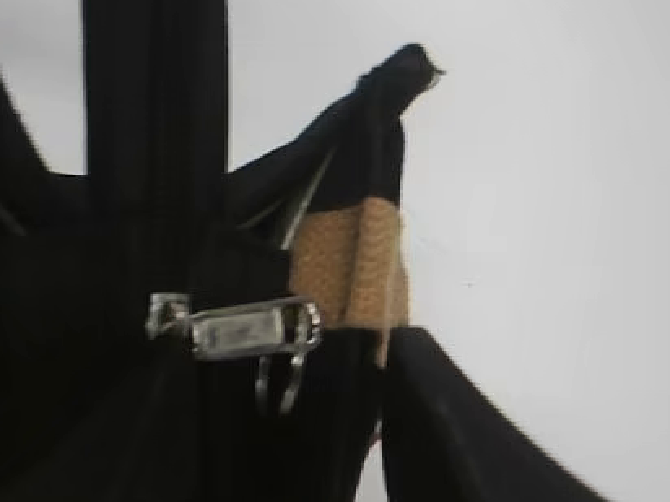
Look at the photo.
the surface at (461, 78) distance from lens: 39.3 centimeters
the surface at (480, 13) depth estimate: 41.1 centimeters
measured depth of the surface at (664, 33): 46.8 centimeters
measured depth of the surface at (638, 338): 39.4 centimeters
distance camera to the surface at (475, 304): 36.0 centimeters
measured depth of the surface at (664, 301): 40.9 centimeters
